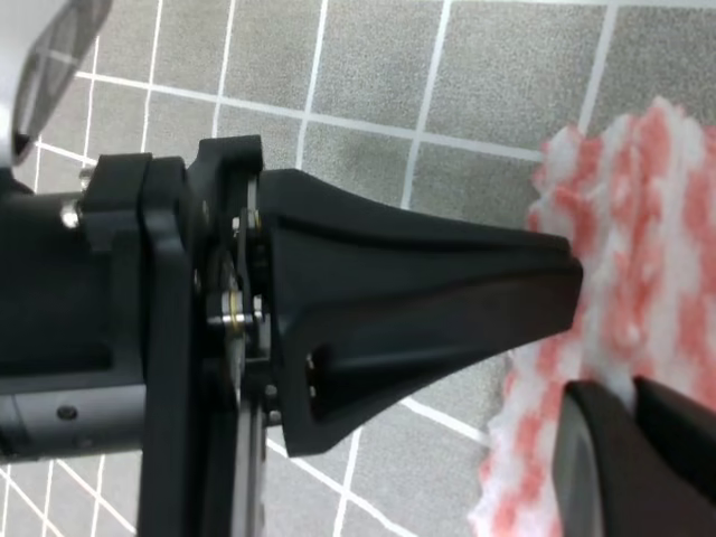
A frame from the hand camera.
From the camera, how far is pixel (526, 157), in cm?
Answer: 17.9 cm from the camera.
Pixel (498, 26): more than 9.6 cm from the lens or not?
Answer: yep
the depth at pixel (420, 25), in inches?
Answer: About 7.9 in from the camera.
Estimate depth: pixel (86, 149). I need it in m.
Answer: Pixel (86, 149) sits about 0.331 m away.
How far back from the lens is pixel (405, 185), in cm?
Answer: Approximately 20.6 cm.
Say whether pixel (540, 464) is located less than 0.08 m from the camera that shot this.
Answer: nope
